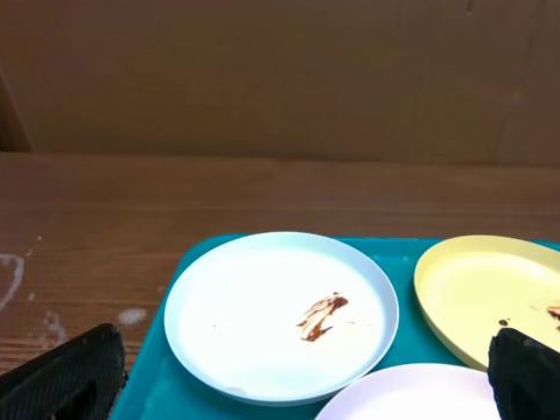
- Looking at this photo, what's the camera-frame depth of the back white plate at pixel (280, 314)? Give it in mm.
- 320 mm
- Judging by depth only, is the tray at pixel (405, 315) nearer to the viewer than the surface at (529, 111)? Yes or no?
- Yes
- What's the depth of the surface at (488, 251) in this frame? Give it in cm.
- 37.2 cm
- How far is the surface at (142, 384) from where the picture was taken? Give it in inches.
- 10.3 in
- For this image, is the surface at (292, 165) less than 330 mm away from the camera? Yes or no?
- No
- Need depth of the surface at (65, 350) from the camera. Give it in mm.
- 79 mm
